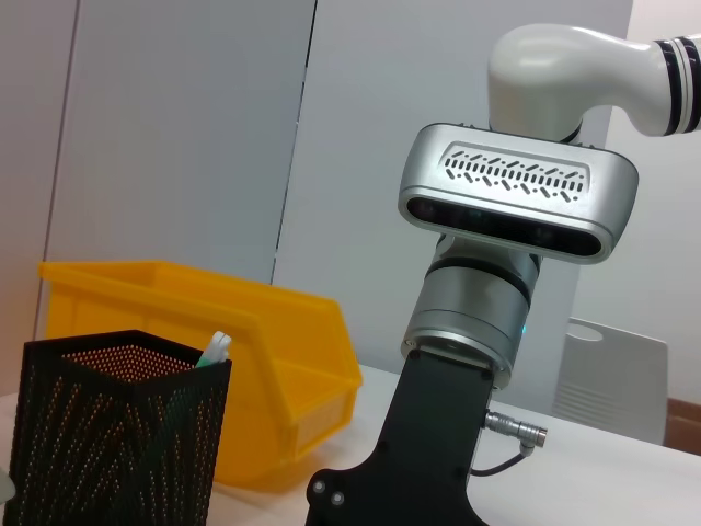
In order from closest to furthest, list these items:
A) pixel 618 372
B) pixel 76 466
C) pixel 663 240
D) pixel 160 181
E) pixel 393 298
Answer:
pixel 76 466, pixel 160 181, pixel 393 298, pixel 618 372, pixel 663 240

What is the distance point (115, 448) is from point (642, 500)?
1.522ft

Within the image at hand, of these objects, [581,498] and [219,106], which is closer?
[581,498]

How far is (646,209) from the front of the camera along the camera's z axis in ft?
6.837

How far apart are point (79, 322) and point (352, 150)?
0.509 m

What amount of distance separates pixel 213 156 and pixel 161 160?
0.297 feet

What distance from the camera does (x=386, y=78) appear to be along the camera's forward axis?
893 mm

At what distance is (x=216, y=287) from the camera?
58.7cm

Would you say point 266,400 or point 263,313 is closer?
point 266,400

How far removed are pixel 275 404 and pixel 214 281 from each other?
0.622ft

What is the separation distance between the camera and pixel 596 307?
2122 mm

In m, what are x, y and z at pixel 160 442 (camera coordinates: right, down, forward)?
(-0.085, 0.082, 0.313)

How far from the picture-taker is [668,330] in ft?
6.985

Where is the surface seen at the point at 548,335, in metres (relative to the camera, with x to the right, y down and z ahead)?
(0.266, 0.091, 0.868)

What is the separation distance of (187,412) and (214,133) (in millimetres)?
483

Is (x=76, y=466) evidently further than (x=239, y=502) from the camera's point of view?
No

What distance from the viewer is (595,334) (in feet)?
5.512

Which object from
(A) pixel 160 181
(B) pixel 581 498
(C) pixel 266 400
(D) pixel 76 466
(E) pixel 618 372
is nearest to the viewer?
(D) pixel 76 466

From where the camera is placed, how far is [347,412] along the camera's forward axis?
539mm

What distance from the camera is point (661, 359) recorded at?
5.343 ft

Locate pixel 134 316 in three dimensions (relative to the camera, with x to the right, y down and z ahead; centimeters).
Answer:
(-14.6, 3.5, 46.7)

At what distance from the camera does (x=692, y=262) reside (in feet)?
6.835

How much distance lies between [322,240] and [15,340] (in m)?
0.453
